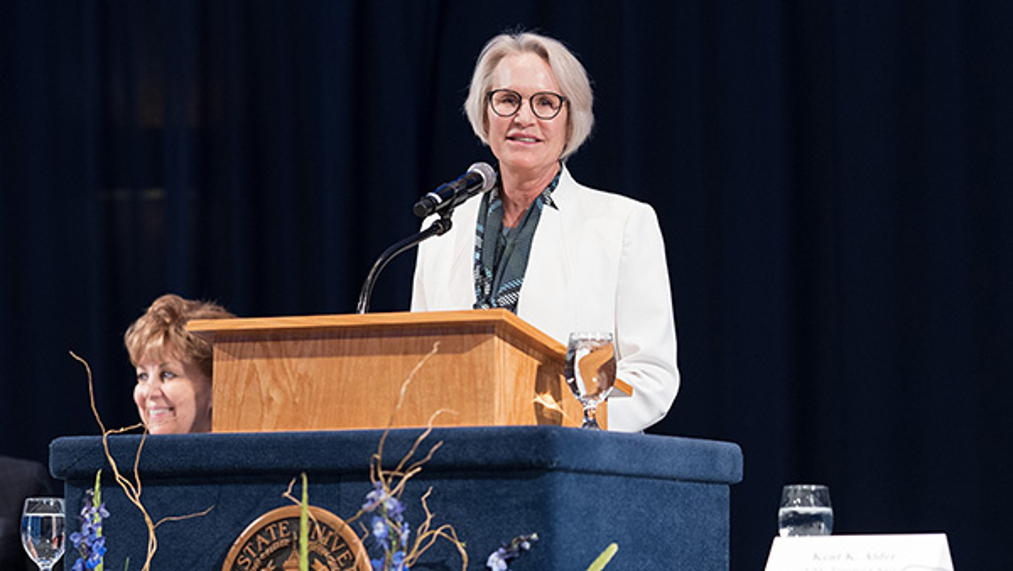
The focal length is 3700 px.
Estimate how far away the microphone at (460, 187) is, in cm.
562.7
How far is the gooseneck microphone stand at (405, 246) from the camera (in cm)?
553.8
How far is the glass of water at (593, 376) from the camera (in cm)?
533.0
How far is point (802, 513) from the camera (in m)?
5.798
